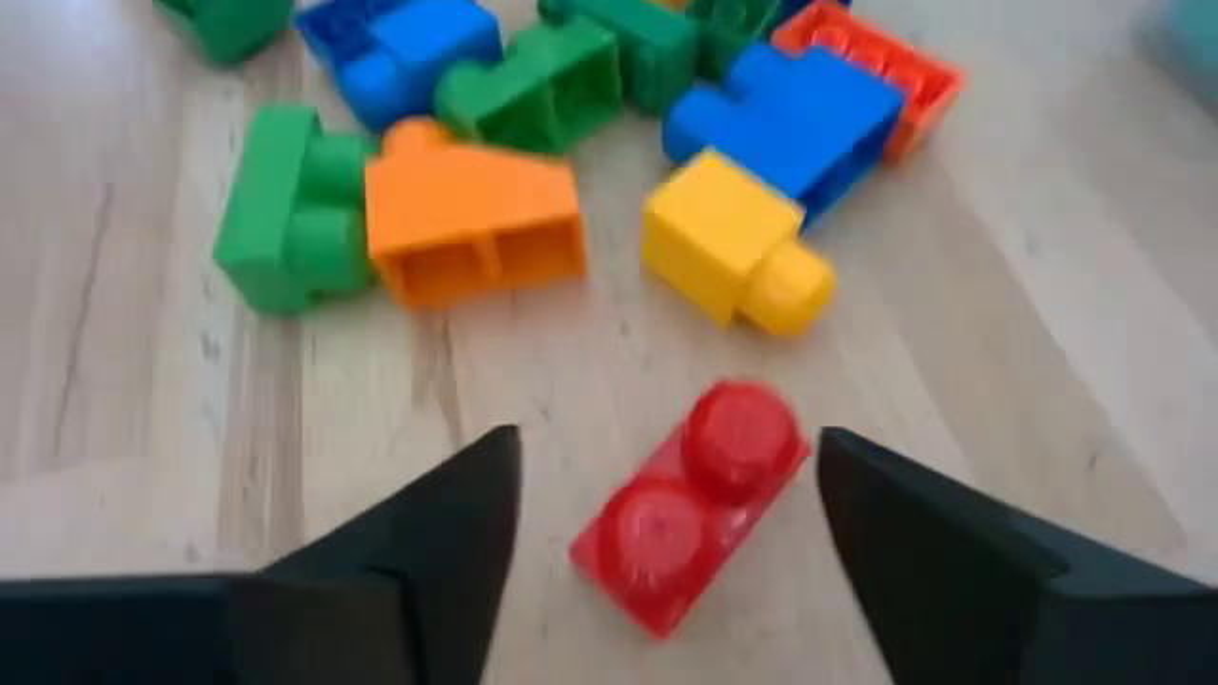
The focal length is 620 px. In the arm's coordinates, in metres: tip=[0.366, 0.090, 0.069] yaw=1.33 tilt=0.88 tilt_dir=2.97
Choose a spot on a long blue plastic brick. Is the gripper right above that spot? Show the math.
Long blue plastic brick: pixel (387, 44)
Going straight down, the gripper lands at: (671, 497)
Error right in the image: about -0.092 m
Error up in the image: about 0.159 m
Image right, in the arm's axes = (cos(yaw), sin(yaw)) = (cos(1.33), sin(1.33)) = (0.238, 0.971)
Image up, in the arm's axes = (-sin(yaw), cos(yaw)) = (-0.971, 0.238)
Move = error right * image right + error up * image up = -0.092 * (0.238, 0.971) + 0.159 * (-0.971, 0.238) = (-0.176, -0.051) m
Goal = tip + move = (0.366, 0.090) + (-0.176, -0.051) = (0.190, 0.039) m
Distance to move = sqrt((-0.176)^2 + (-0.051)^2) = 0.183 m
Lined up (within 0.02 m)? 0.183 >= 0.02, so no
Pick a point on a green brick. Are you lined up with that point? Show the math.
Green brick: pixel (290, 254)
Going straight down, the gripper lands at: (671, 497)
Error right in the image: about -0.109 m
Error up in the image: about 0.074 m
Image right, in the arm's axes = (cos(yaw), sin(yaw)) = (cos(1.33), sin(1.33)) = (0.238, 0.971)
Image up, in the arm's axes = (-sin(yaw), cos(yaw)) = (-0.971, 0.238)
Move = error right * image right + error up * image up = -0.109 * (0.238, 0.971) + 0.074 * (-0.971, 0.238) = (-0.098, -0.088) m
Goal = tip + move = (0.366, 0.090) + (-0.098, -0.088) = (0.268, 0.002) m
Distance to move = sqrt((-0.098)^2 + (-0.088)^2) = 0.132 m
Lined up (within 0.02 m)? 0.132 >= 0.02, so no
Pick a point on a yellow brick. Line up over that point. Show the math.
Yellow brick: pixel (726, 250)
Going straight down, the gripper lands at: (671, 497)
Error right in the image: about 0.019 m
Error up in the image: about 0.071 m
Image right, in the arm's axes = (cos(yaw), sin(yaw)) = (cos(1.33), sin(1.33)) = (0.238, 0.971)
Image up, in the arm's axes = (-sin(yaw), cos(yaw)) = (-0.971, 0.238)
Move = error right * image right + error up * image up = 0.019 * (0.238, 0.971) + 0.071 * (-0.971, 0.238) = (-0.064, 0.035) m
Goal = tip + move = (0.366, 0.090) + (-0.064, 0.035) = (0.302, 0.125) m
Distance to move = sqrt((-0.064)^2 + 0.035^2) = 0.073 m
Lined up already (within 0.02 m)? 0.073 >= 0.02, so no
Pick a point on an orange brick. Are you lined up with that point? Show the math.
Orange brick: pixel (476, 221)
Going straight down, the gripper lands at: (671, 497)
Error right in the image: about -0.053 m
Error up in the image: about 0.080 m
Image right, in the arm's axes = (cos(yaw), sin(yaw)) = (cos(1.33), sin(1.33)) = (0.238, 0.971)
Image up, in the arm's axes = (-sin(yaw), cos(yaw)) = (-0.971, 0.238)
Move = error right * image right + error up * image up = -0.053 * (0.238, 0.971) + 0.080 * (-0.971, 0.238) = (-0.090, -0.032) m
Goal = tip + move = (0.366, 0.090) + (-0.090, -0.032) = (0.276, 0.058) m
Distance to move = sqrt((-0.090)^2 + (-0.032)^2) = 0.096 m
Lined up (within 0.02 m)? 0.096 >= 0.02, so no
